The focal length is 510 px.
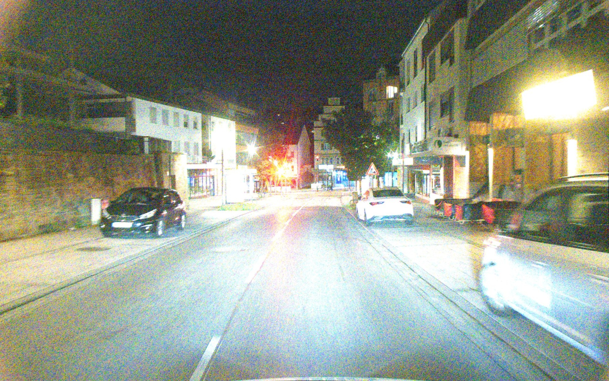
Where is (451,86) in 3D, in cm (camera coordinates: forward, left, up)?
(2752, -764, 517)

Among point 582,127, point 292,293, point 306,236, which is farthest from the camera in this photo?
point 306,236

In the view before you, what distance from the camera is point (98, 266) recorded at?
10403 millimetres

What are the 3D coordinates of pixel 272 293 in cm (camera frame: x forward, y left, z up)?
(752, 54, -148)

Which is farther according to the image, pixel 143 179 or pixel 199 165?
pixel 199 165

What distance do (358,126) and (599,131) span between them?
20807 millimetres

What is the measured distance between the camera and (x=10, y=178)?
14.7m

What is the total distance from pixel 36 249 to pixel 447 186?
936 inches

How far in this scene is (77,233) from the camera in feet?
55.4

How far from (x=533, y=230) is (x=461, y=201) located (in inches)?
722

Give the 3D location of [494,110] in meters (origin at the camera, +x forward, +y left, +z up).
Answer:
(20.48, -7.39, 2.91)

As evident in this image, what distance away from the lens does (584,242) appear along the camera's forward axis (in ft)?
14.5

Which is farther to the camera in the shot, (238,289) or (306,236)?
(306,236)

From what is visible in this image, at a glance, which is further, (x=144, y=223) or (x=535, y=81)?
(x=535, y=81)

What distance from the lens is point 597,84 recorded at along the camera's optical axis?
1049cm

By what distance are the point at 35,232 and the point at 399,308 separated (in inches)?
513

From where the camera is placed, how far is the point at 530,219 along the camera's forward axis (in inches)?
216

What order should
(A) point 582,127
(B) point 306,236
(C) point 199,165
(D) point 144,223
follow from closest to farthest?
1. (A) point 582,127
2. (D) point 144,223
3. (B) point 306,236
4. (C) point 199,165

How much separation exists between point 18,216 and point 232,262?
26.6 feet

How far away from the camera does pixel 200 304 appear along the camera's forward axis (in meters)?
6.75

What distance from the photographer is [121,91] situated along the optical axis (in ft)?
151

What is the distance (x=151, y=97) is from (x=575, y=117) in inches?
1842

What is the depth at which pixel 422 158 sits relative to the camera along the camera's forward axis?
30266mm
